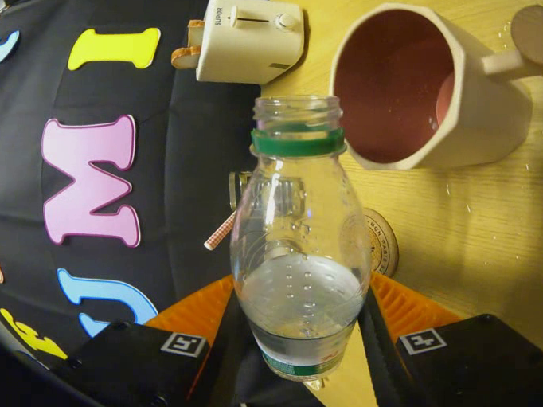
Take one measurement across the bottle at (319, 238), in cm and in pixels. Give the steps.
True size ≈ 5.4 cm
Edges: (230, 242), (368, 236)
Size in pixels = √((368 − 230)² + (242 − 236)²) = 138 px
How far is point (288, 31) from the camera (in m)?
0.329
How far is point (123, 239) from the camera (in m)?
0.491
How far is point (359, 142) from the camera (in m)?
0.124
